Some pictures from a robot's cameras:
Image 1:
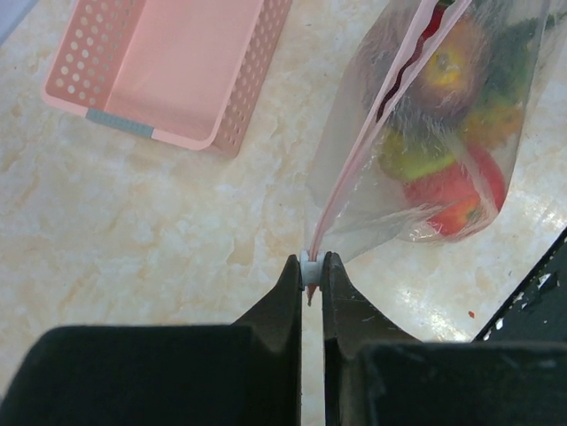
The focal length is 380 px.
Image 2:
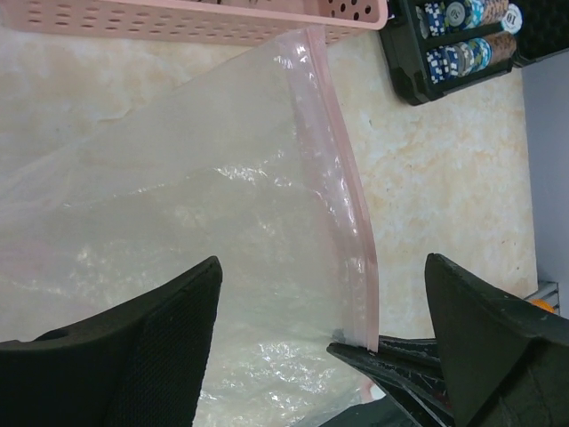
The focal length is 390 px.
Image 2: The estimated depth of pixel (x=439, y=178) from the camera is 0.507 metres.
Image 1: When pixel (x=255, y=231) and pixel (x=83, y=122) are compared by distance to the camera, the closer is pixel (x=255, y=231).
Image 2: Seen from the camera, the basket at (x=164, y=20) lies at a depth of 0.277 metres.
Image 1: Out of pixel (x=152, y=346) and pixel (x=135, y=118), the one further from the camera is pixel (x=135, y=118).
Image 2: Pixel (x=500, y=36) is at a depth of 0.474 metres.
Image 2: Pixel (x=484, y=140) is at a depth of 0.563 metres.
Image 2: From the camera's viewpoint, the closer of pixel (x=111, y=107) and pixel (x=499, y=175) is pixel (x=111, y=107).
